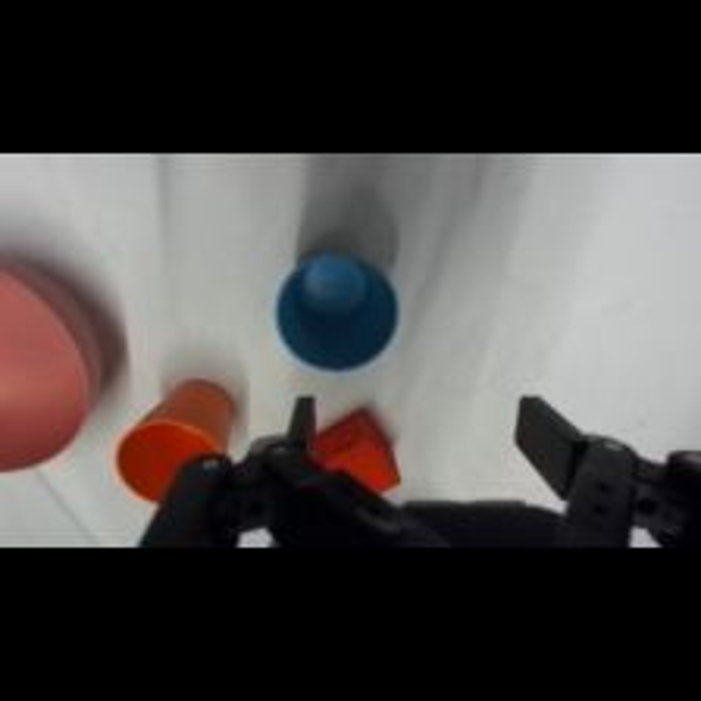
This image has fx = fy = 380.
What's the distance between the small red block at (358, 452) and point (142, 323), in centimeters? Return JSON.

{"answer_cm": 21}

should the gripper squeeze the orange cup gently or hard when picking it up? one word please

gently

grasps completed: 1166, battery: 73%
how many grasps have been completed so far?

1166 grasps have been completed so far.

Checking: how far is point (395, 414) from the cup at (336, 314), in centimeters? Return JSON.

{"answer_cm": 12}

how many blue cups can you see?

just one

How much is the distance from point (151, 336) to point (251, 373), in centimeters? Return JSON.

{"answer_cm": 9}

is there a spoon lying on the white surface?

no, there isn't

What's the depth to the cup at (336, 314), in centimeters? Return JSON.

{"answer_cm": 32}

